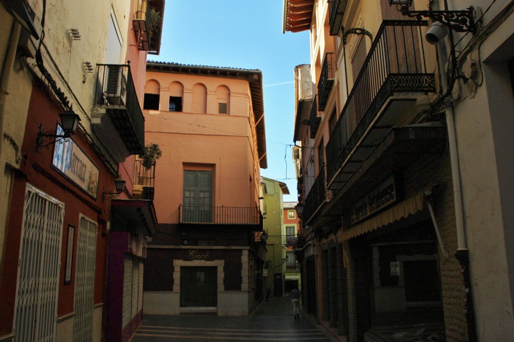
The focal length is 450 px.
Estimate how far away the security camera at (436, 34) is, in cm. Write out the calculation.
Opposite edges: (443, 23), (429, 43)
True size ≈ 25.9 cm
Apparent size = √((443 − 429)² + (43 − 23)²) = 24 px
Depth = focal length × true size ÷ apparent size = 450 × 25.9 ÷ 24 = 485.6 cm
